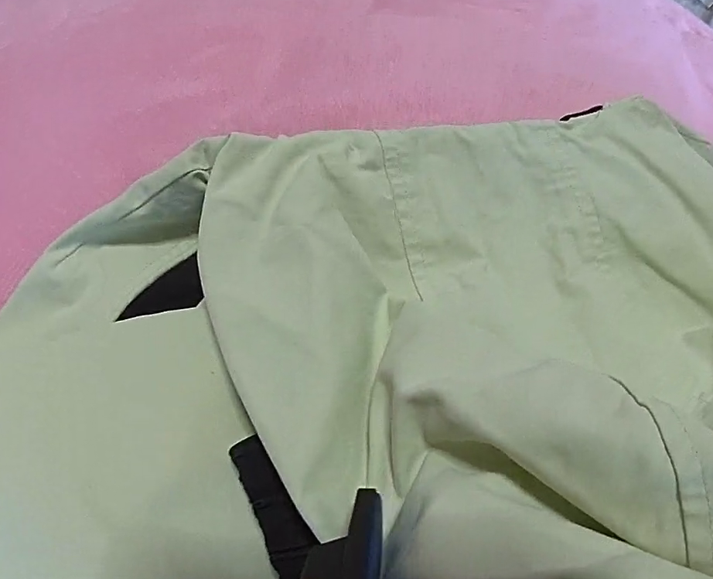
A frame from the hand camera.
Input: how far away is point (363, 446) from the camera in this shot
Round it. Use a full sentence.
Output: Point (363, 446) is at a depth of 14 centimeters.
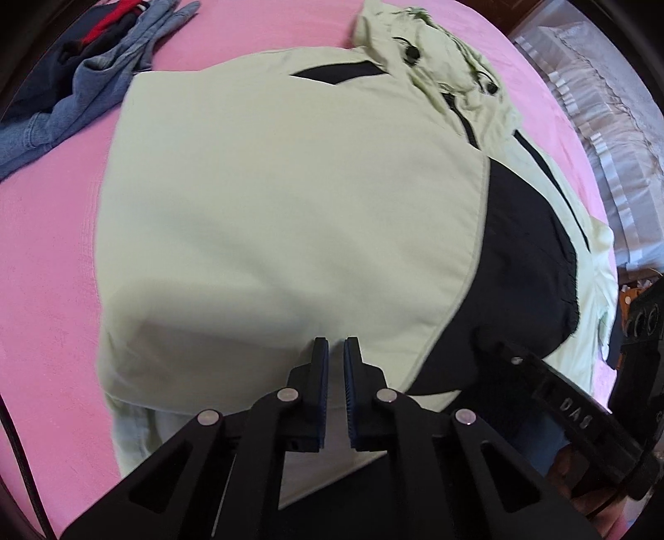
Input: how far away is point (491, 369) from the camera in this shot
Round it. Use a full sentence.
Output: Point (491, 369) is at a depth of 14 centimeters.
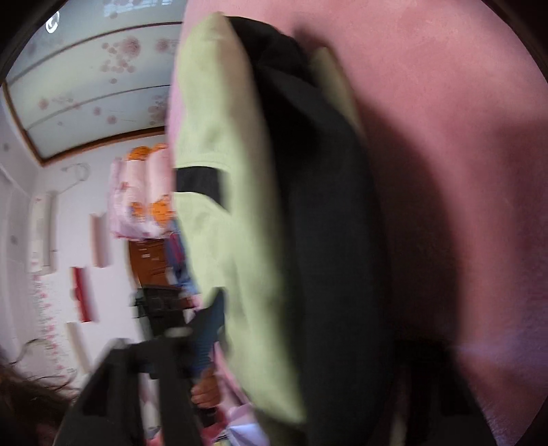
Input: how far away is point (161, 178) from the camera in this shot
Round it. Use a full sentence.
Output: Point (161, 178) is at a depth of 121 centimeters.
